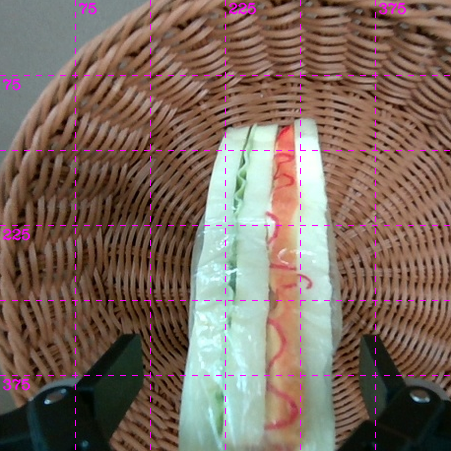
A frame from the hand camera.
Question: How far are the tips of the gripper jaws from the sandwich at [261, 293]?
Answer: 1.6 inches

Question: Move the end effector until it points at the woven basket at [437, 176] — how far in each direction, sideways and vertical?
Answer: 3.9 inches to the right and 2.6 inches up

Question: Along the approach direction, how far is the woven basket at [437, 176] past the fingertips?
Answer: 2.3 inches

